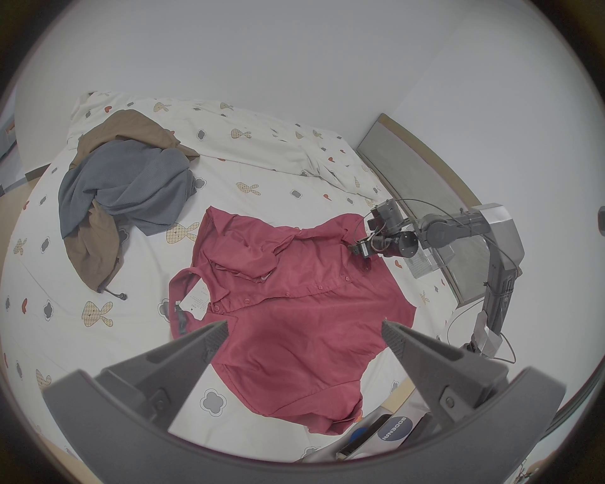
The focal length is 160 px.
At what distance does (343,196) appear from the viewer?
729 mm

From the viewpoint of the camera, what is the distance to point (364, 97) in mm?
911

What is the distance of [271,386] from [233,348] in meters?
0.093

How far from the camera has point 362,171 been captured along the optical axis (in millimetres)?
863

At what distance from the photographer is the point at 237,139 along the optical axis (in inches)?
21.21

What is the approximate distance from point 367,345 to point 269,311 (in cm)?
26.2

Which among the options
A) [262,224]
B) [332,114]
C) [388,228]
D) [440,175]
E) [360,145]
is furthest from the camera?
[360,145]

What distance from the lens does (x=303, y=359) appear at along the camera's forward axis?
0.275 metres

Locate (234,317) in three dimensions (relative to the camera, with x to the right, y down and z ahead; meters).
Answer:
(-0.122, 0.133, 0.266)

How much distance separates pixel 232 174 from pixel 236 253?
0.340m

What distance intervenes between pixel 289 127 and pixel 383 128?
820mm

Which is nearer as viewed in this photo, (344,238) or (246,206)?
(246,206)

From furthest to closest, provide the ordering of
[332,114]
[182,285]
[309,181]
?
1. [332,114]
2. [309,181]
3. [182,285]

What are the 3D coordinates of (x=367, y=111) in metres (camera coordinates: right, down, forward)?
(0.511, -1.038, 1.019)

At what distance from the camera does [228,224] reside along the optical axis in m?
0.359

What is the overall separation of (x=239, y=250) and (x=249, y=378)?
241 mm

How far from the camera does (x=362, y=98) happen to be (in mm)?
911

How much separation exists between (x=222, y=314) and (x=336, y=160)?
33.77 inches

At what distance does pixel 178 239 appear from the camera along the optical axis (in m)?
0.314

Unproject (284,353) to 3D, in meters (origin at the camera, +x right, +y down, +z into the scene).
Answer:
(-0.034, 0.206, 0.269)

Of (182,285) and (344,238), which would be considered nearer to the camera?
(182,285)

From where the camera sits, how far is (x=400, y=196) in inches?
41.08

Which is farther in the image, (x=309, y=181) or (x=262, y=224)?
(x=309, y=181)
